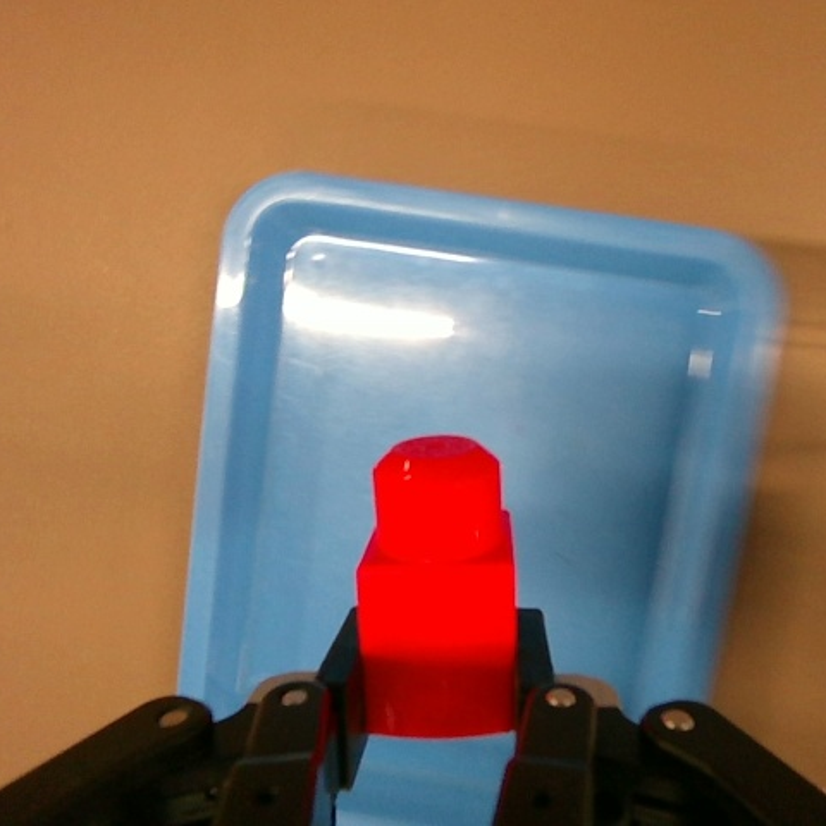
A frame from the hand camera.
the red block_width: 30 millimetres
the red block seen at (436, 572) ↔ the blue tray seen at (596, 345) distance: 230 millimetres
object length the red block: 61 millimetres
the blue tray z distance from camera: 339 millimetres
the red block depth estimate: 129 millimetres
